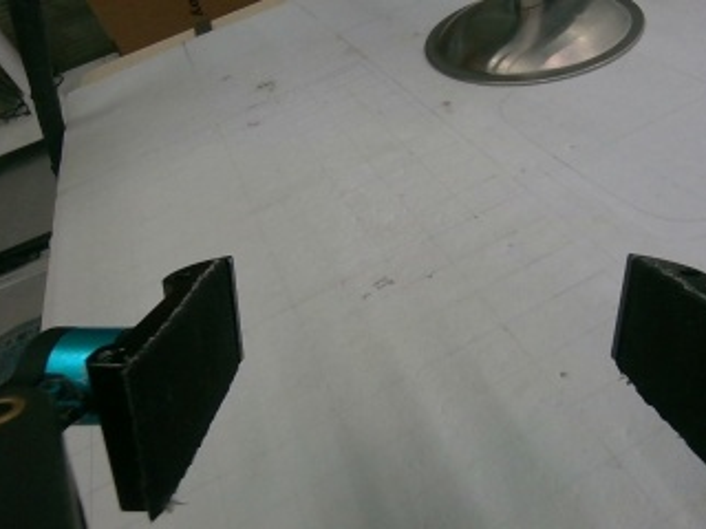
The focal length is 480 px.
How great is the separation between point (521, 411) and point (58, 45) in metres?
2.859

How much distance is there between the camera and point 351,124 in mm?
311

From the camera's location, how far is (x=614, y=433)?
147 millimetres

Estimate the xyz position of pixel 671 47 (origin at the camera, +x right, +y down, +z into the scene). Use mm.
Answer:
(195, -133, 281)

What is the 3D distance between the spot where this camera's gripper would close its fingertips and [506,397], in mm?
76

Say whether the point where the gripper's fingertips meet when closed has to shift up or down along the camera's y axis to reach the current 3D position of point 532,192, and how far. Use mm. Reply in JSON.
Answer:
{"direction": "up", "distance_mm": 41}

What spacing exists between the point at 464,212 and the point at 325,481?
136 millimetres

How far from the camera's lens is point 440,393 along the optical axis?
0.171 meters

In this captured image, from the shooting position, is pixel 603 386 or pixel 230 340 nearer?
pixel 230 340

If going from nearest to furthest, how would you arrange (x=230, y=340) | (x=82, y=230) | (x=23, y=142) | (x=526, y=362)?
(x=230, y=340) → (x=526, y=362) → (x=82, y=230) → (x=23, y=142)

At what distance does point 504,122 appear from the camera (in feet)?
0.893

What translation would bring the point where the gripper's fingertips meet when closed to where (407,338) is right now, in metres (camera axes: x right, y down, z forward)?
(0.007, 0.023, 0.079)

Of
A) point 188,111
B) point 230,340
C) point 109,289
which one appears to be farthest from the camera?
point 188,111

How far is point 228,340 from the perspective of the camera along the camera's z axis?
9.6cm

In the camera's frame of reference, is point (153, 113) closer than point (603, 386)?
No

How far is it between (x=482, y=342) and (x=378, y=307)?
4.7cm

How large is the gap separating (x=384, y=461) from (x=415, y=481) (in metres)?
0.012

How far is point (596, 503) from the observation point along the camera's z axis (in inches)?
5.32

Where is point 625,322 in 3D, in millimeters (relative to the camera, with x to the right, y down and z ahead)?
(54, 12, 92)

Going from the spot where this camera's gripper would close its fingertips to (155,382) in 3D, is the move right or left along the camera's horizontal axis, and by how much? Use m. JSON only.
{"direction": "left", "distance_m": 0.043}

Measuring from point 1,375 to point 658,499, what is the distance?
1.190 ft

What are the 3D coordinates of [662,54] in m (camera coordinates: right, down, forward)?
(0.187, -0.128, 0.278)

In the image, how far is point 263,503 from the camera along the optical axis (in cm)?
16.2

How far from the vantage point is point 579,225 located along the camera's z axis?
20.6 centimetres

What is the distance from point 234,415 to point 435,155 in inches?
6.72

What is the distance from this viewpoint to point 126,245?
0.284 m

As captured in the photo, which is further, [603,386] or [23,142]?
[23,142]
